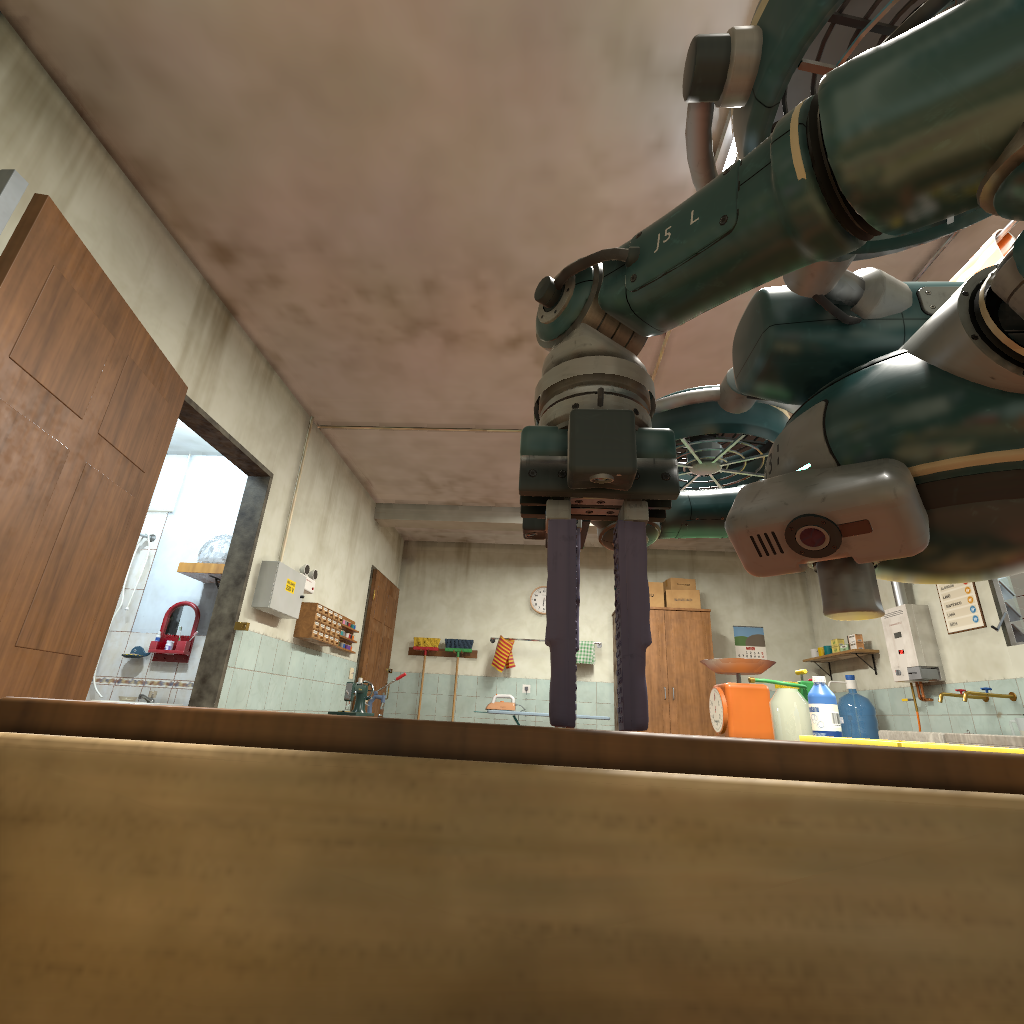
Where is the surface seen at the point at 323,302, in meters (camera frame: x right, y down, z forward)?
(-0.893, -0.992, 2.462)

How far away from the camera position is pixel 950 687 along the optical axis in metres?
3.511

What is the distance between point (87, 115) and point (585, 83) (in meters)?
1.632

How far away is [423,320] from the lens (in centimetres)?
254.0

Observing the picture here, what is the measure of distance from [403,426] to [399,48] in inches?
85.96

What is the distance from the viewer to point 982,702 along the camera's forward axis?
3254 millimetres

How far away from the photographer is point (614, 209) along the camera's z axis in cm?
193.6

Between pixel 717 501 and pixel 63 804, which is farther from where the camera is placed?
pixel 717 501

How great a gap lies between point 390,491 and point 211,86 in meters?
3.168

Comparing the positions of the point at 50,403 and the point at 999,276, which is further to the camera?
the point at 50,403

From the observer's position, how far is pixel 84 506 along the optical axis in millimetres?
1595

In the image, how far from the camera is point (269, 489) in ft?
9.699

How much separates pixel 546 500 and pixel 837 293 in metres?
0.405

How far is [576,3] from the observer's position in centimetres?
138.4

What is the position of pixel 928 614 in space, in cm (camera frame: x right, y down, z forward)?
(297.8, 73.3, 371.7)

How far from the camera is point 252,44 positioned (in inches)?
59.37

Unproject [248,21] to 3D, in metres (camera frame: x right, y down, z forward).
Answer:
(-0.739, -1.375, 1.457)

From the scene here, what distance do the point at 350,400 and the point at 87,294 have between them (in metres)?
1.740

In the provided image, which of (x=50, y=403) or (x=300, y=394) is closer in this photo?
(x=50, y=403)

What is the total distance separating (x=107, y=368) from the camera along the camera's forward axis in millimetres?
1637

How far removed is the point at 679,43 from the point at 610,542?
62.62 inches

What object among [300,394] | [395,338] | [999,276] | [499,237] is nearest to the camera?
[999,276]

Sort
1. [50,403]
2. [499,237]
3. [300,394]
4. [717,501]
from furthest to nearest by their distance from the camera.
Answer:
[300,394], [499,237], [50,403], [717,501]
